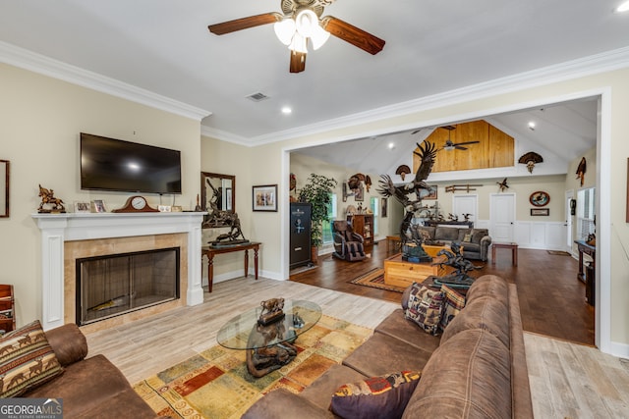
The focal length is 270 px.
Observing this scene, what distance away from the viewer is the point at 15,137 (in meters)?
2.55

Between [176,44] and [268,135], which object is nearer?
[176,44]

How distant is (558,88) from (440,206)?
26.6ft

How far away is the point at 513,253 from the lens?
6.48 m

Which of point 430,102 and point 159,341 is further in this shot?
point 430,102

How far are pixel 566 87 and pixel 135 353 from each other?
16.4ft

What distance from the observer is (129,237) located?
127 inches

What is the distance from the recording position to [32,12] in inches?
79.1

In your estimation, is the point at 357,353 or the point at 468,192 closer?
the point at 357,353

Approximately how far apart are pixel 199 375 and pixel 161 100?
3.24m

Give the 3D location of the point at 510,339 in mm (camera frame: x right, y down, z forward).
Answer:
(942, 623, 1286)

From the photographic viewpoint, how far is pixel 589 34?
226 centimetres

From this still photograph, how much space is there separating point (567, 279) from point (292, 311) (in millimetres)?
5606

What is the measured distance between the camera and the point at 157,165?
3.47m

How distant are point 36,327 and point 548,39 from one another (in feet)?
14.0

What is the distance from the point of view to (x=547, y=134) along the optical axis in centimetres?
680

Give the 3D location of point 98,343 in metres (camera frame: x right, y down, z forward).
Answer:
(-2.17, 1.36, 2.70)

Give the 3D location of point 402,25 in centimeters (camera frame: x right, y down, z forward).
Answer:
(71, -148, 215)

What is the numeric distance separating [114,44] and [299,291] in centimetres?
378

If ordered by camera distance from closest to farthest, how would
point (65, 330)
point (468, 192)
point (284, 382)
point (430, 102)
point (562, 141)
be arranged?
1. point (65, 330)
2. point (284, 382)
3. point (430, 102)
4. point (562, 141)
5. point (468, 192)

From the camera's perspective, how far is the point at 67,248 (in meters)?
2.78

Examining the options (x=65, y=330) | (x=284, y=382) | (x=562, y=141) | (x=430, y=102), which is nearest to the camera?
(x=65, y=330)

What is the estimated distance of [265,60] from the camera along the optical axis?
103 inches
